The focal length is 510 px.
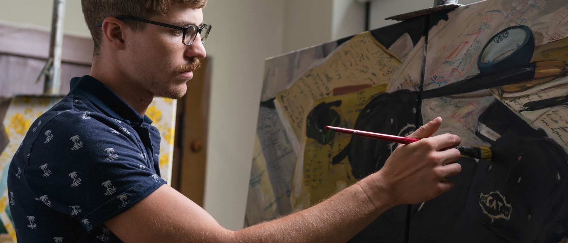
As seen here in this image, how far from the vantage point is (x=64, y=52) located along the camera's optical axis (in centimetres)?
253

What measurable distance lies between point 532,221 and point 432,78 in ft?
1.12

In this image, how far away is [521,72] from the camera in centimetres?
90

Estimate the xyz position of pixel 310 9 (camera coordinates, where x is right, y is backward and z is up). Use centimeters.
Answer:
(14, -260, 57)

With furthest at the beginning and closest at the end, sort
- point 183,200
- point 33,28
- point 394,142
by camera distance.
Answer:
point 33,28 > point 394,142 > point 183,200

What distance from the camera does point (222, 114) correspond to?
2847 millimetres

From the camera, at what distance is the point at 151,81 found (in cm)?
100

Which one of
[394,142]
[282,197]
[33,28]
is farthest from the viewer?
[33,28]

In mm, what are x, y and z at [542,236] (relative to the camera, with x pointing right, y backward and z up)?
(429, -851, -191)

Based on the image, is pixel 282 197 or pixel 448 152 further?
pixel 282 197

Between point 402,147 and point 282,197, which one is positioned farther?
point 282,197

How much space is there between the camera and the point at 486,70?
956 mm

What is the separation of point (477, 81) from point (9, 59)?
7.37 ft

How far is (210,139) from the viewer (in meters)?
2.81

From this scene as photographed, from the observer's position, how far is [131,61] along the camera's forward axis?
3.24ft

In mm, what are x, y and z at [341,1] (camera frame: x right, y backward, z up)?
(267, -2385, 561)

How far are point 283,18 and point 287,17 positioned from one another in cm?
6

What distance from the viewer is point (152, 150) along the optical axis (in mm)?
1028

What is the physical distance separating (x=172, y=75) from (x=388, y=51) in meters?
0.49

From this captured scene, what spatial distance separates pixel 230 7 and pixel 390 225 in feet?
6.65

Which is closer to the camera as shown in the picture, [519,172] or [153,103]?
[519,172]

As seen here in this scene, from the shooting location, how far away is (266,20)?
9.67ft

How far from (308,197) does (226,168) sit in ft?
5.11
